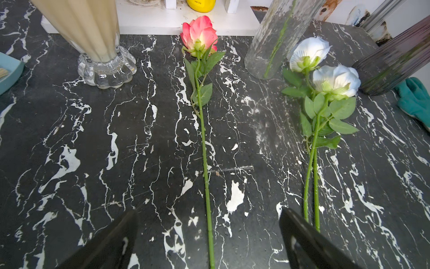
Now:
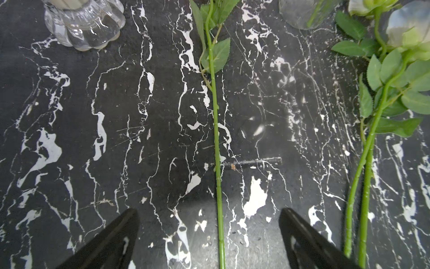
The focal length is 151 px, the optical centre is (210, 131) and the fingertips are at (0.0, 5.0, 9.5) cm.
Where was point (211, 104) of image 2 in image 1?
[199, 127]
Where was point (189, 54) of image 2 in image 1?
[183, 93]
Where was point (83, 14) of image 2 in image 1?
[110, 64]
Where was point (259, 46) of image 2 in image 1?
[233, 89]
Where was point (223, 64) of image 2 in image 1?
[207, 100]
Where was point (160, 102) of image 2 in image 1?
[161, 126]
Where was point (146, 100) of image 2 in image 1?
[150, 124]
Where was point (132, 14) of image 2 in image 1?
[141, 65]
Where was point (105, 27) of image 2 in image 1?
[123, 73]
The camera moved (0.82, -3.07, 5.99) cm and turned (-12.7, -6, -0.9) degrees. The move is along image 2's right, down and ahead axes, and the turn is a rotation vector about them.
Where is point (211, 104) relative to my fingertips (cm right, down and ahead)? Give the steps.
Same point in image 1: (199, 127)
Lens distortion: small, but non-square pixels can throw off triangulation
Depth ~ 19.3 cm
Right of the camera ~ 0.1 cm
Down from the camera ~ -3.2 cm
From the fingertips = (right, down, depth) - fingertips = (0.1, -3.2, 19.3) - (0.0, 5.0, 9.5) = (0.1, -8.2, 9.8) cm
Would closing now pinch that exact spot? no
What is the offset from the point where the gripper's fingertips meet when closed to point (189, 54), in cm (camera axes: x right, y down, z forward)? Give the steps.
Same point in image 1: (183, 93)
Lens distortion: small
Corrected for the turn = (183, 93) rotated by (12.7, 6, 0.9) degrees = (198, 55)
Parallax in x = 198 - 189 = 9 px, too small to triangulate
Depth ~ 20.4 cm
Right of the camera ~ -2.8 cm
Down from the camera ~ -9.8 cm
From the fingertips = (right, down, depth) - fingertips = (-2.8, -9.8, 20.4) - (0.0, 5.0, 9.5) = (-2.8, -14.8, 10.9) cm
Would closing now pinch that exact spot? no
